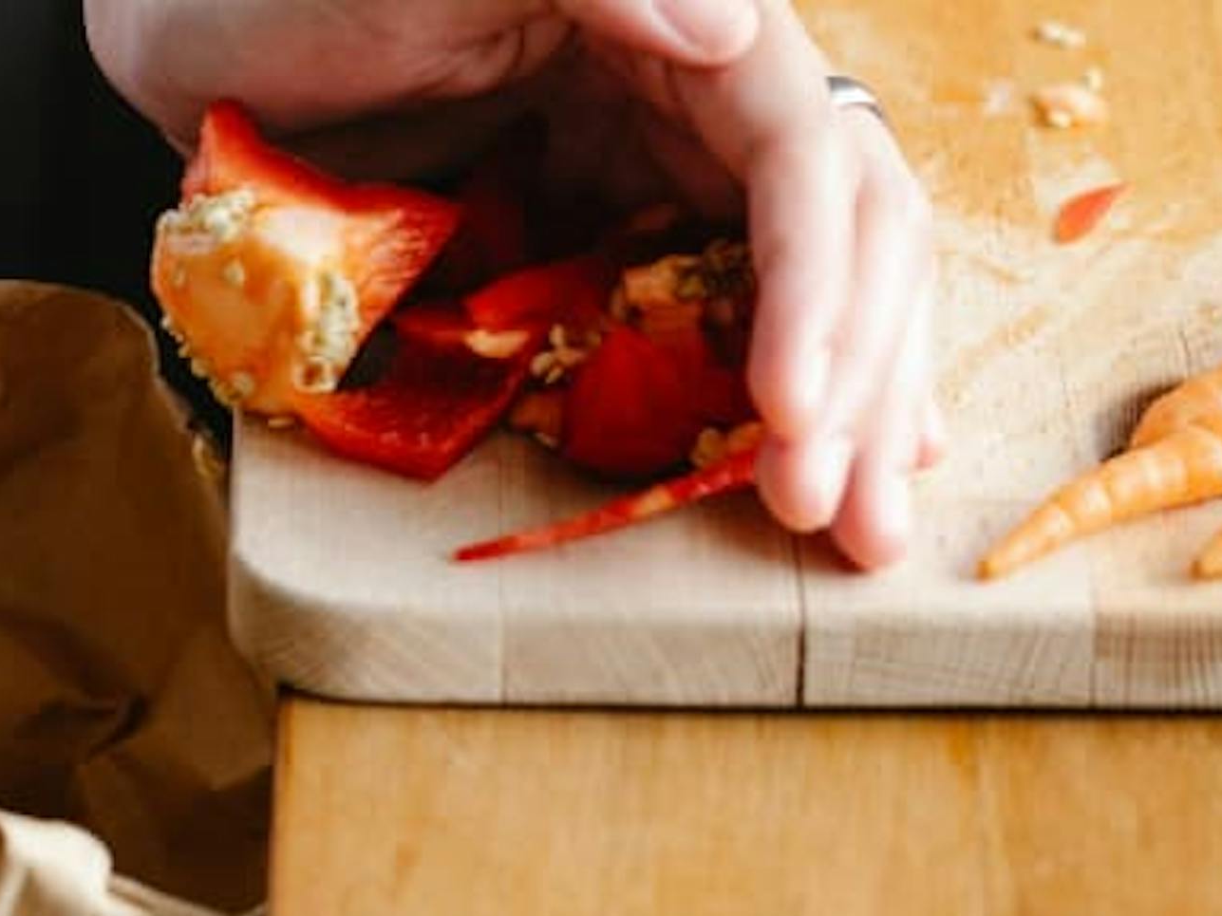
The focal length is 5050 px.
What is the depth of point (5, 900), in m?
0.865
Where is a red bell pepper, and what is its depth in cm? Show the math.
Location: (284, 263)
Opposite edges: (161, 308), (452, 203)
Apparent size = sqrt((452 - 161)^2 + (308 - 203)^2) = 309 px
True size ≈ 5.7 cm
Distance from the camera = focal length * true size / apparent size = 5050 * 5.7 / 309 = 93.2 cm
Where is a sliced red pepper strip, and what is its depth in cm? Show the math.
Location: (626, 508)
Opposite edges: (458, 559), (760, 465)
Apparent size = sqrt((760 - 458)^2 + (559 - 465)^2) = 316 px
True size ≈ 5.7 cm
Distance from the camera = focal length * true size / apparent size = 5050 * 5.7 / 316 = 91.1 cm
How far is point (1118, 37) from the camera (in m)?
1.051
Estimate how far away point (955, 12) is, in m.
1.057
